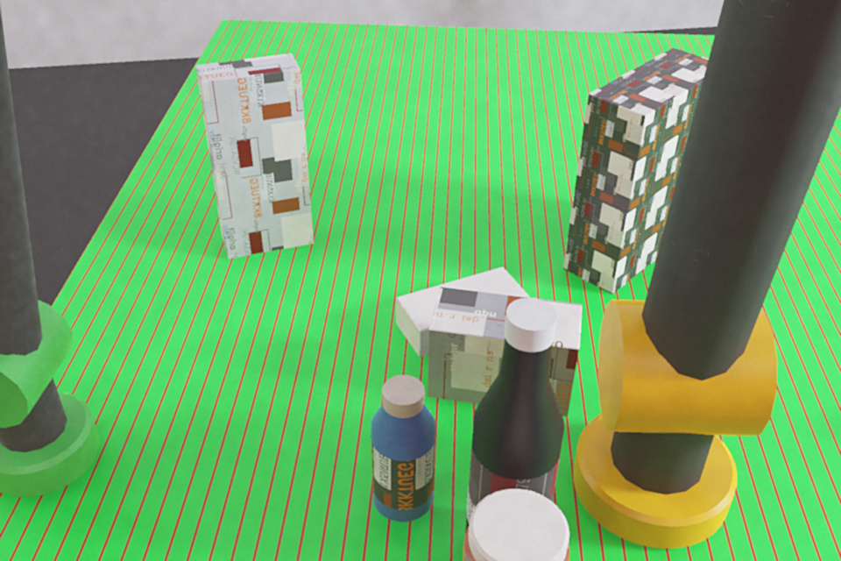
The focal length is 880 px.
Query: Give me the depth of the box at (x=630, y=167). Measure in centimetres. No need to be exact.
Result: 82
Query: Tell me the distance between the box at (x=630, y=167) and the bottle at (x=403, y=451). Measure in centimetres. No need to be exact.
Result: 36
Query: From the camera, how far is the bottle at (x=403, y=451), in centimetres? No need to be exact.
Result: 63
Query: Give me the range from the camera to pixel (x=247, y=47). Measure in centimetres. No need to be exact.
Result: 138
